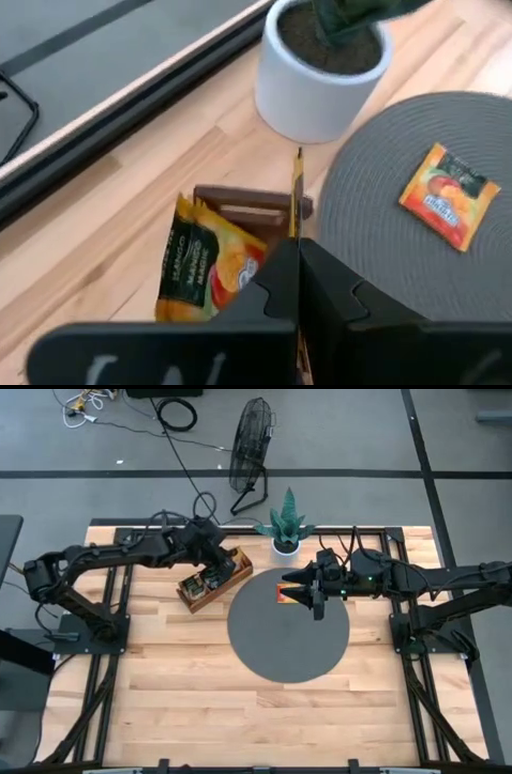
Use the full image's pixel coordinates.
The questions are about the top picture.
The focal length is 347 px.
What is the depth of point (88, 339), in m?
0.034
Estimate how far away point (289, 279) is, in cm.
7.5
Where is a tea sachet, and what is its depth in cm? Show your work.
Position in the image: (447, 197)
Endpoints: (415, 173), (481, 220)
Size in the image = sqrt((481 - 415)**2 + (220 - 173)**2) = 81 px
Actual size ~ 6.5 cm
Distance from the camera = focal length * actual size / size in the image = 347 * 6.5 / 81 = 27.8 cm
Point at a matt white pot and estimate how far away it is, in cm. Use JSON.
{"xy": [317, 79], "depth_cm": 23.1}
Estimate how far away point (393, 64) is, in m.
0.354
